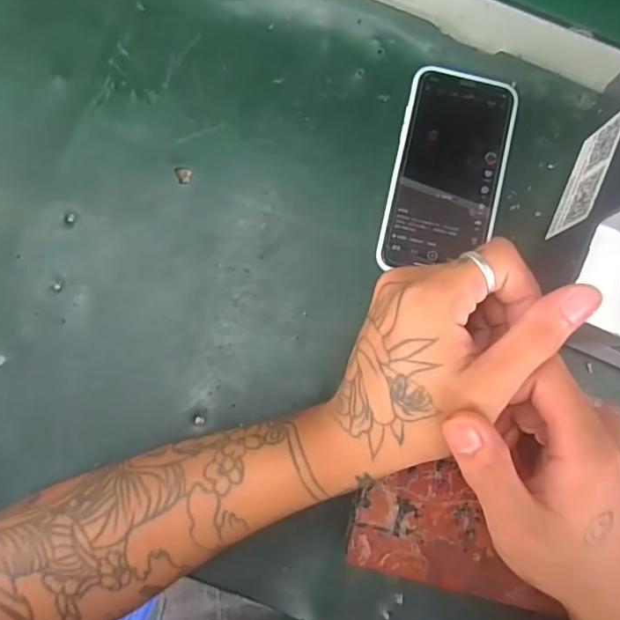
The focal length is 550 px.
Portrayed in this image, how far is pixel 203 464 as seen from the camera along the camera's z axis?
285 millimetres

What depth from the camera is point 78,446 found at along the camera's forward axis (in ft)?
1.19

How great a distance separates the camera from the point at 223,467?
280 millimetres

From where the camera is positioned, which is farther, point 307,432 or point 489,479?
point 307,432

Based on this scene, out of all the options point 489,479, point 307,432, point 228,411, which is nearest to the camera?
point 489,479

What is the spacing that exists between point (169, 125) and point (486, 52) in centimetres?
22.7

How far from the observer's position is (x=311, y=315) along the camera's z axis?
1.210 feet

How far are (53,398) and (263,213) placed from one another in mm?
181

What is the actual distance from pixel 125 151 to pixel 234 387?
0.572 ft

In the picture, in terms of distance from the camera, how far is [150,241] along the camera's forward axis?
1.224ft

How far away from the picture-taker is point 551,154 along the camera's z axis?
1.230ft

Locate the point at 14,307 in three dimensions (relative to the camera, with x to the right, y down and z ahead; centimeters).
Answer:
(-18.9, -0.1, 37.2)

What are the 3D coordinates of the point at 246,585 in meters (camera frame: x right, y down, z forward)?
(-0.038, 0.171, 0.343)

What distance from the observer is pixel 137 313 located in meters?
0.37

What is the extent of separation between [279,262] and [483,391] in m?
0.18

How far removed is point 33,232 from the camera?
376 mm

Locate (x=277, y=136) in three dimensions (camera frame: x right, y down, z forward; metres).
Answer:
(-0.020, -0.120, 0.384)

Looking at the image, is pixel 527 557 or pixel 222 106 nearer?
pixel 527 557

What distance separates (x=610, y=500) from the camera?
0.23 m

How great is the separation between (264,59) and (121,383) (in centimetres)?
24.2

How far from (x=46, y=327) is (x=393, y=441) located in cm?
24.5

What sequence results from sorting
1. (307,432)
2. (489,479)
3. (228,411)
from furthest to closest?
(228,411) > (307,432) > (489,479)
